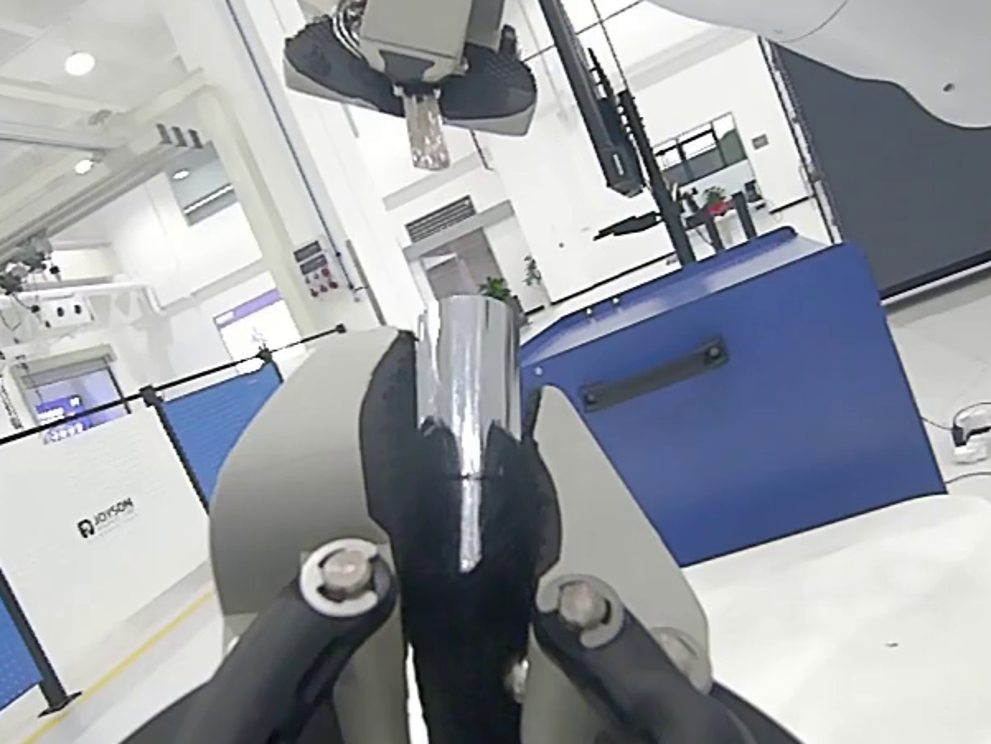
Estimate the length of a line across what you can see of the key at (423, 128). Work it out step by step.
Real span ~ 1.7 cm
Opposite edges: (415, 94), (434, 171)
Span in the image = sqrt((434 - 415)**2 + (171 - 94)**2) = 79 px
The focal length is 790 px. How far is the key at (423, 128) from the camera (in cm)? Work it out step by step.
Depth = focal length * real span / span in the image = 790 * 1.7 / 79 = 17.0 cm
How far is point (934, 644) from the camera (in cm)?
44.7
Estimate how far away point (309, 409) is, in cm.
11.6
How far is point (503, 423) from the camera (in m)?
0.126
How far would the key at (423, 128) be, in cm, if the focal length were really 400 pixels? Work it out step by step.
Depth = focal length * real span / span in the image = 400 * 1.7 / 79 = 8.6 cm
